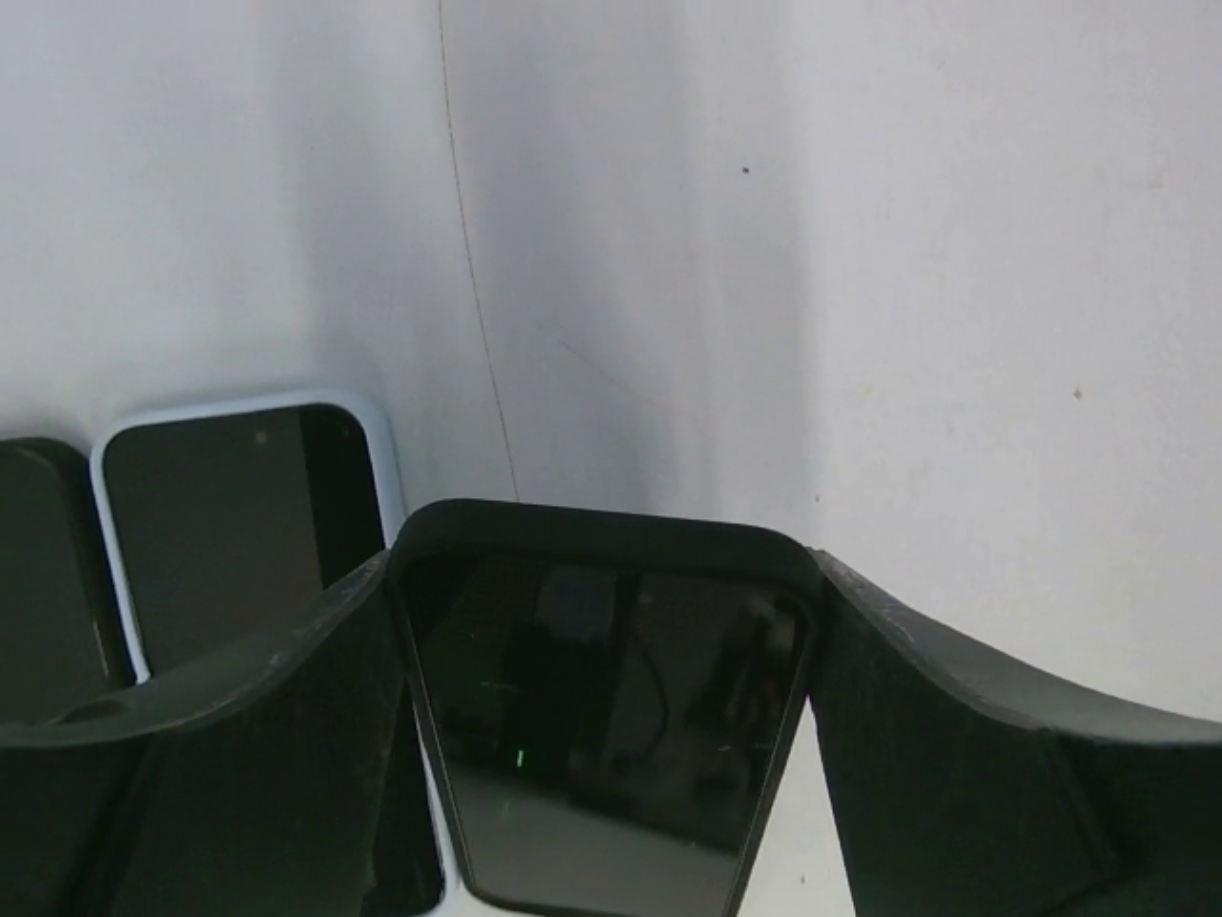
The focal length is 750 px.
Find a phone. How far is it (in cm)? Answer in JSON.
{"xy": [235, 505], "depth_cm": 18.7}
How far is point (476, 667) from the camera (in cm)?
13.2
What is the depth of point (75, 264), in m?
0.187
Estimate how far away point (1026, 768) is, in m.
0.063
